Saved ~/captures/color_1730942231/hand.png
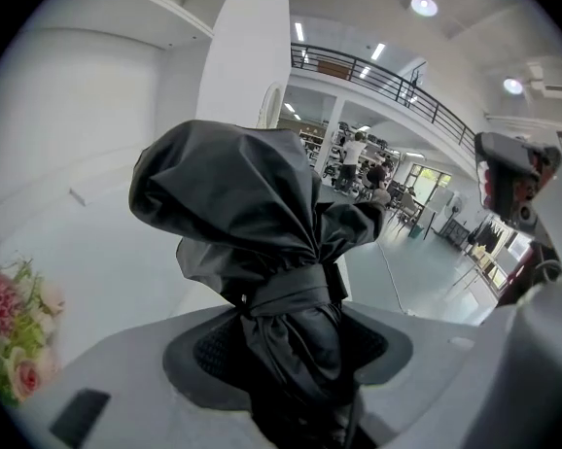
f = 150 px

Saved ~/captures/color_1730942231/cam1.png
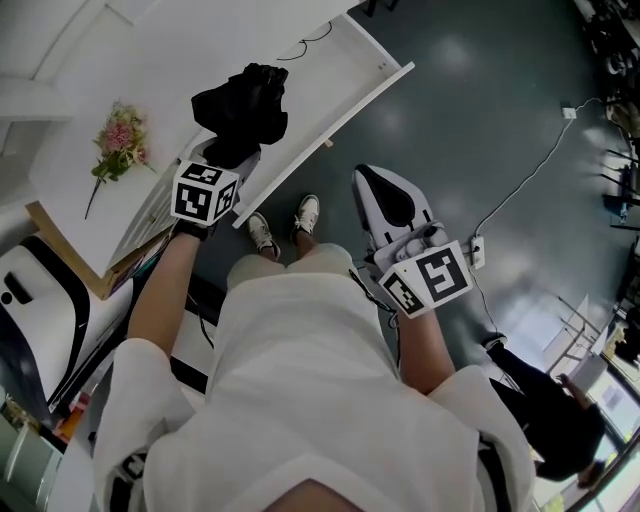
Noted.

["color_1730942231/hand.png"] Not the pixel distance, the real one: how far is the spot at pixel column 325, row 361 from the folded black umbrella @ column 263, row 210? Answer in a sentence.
As the crow flies, the spot at pixel column 325, row 361 to the folded black umbrella @ column 263, row 210 is 4.0 in.
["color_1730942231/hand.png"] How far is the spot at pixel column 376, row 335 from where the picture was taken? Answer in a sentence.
The estimated depth of the spot at pixel column 376, row 335 from the camera is 2.2 in.
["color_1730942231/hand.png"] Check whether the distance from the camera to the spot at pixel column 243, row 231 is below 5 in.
yes
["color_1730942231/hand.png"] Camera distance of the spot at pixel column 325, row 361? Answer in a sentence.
Relative to the camera, the spot at pixel column 325, row 361 sits at a depth of 2.6 in.
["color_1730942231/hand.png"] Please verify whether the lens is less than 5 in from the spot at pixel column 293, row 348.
yes
